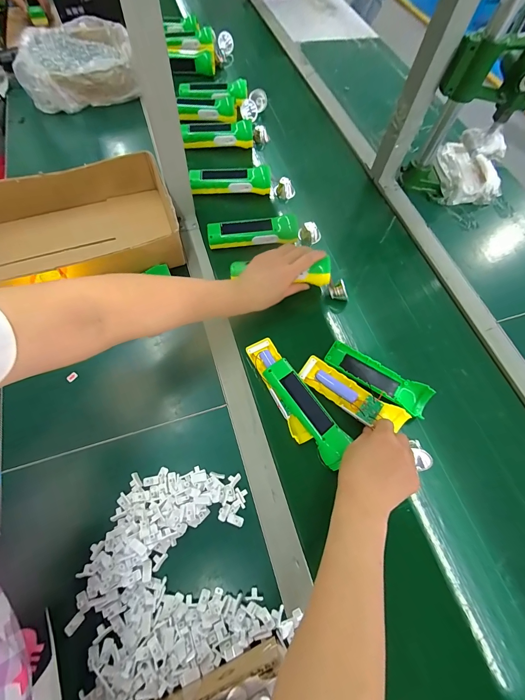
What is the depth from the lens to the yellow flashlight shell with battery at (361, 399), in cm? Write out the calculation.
Edges: (302, 368), (401, 428)
True size parallel to the image plane ≈ 16.9 cm
Apparent size = √((401 − 302)² + (428 − 368)²) = 116 px
Focal length ≈ 300 px
Depth = focal length × true size ÷ apparent size = 300 × 16.9 ÷ 116 = 43.7 cm
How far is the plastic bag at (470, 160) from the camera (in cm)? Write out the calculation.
Edges: (474, 128), (474, 205)
True size parallel to the image plane ≈ 15.7 cm
Apparent size = 205 − 128 = 77 px
Depth = focal length × true size ÷ apparent size = 300 × 15.7 ÷ 77 = 61.2 cm
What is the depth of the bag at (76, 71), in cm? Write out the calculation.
Edges: (12, 66), (134, 67)
True size parallel to the image plane ≈ 29.1 cm
Apparent size = √((134 − 12)² + (67 − 66)²) = 122 px
Depth = focal length × true size ÷ apparent size = 300 × 29.1 ÷ 122 = 71.6 cm
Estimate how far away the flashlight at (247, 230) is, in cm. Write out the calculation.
Edges: (207, 238), (299, 227)
True size parallel to the image plane ≈ 17.0 cm
Apparent size = √((299 − 207)² + (238 − 227)²) = 93 px
Depth = focal length × true size ÷ apparent size = 300 × 17.0 ÷ 93 = 54.8 cm
